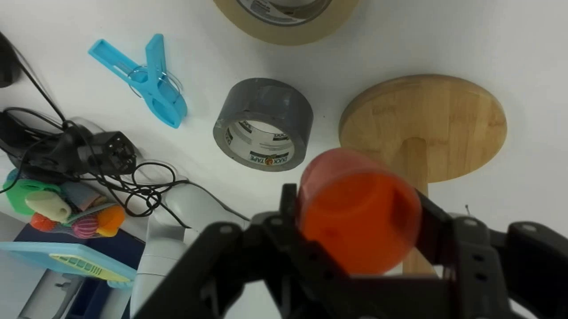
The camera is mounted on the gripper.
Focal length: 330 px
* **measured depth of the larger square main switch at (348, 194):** Not in view
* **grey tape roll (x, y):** (266, 101)
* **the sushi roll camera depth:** Not in the image
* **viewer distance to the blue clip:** 34 cm
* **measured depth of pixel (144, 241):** 90 cm
